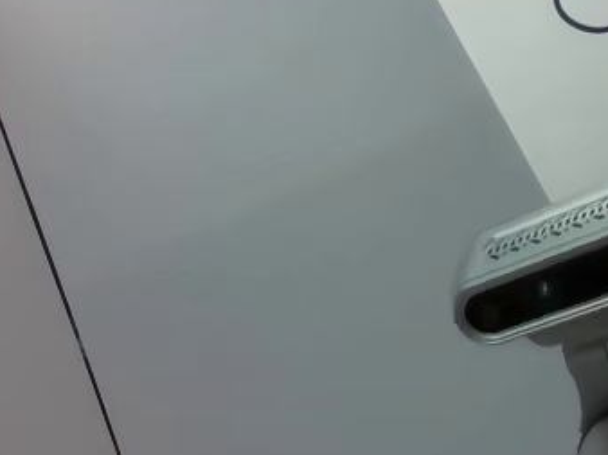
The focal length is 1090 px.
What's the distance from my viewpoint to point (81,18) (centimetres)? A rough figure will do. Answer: The camera is 113 centimetres from point (81,18).
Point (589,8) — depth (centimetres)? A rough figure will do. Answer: Depth: 201 centimetres.
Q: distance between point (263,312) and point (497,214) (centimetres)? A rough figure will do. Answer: They're about 23 centimetres apart.
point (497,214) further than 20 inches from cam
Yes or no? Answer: Yes.
